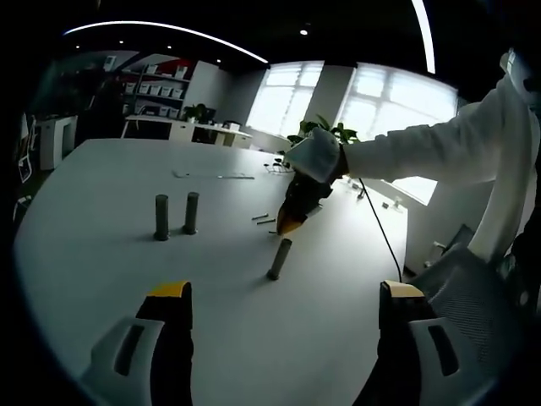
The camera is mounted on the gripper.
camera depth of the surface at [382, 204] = 3.9 feet
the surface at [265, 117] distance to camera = 12.1 feet
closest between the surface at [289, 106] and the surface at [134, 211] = the surface at [134, 211]
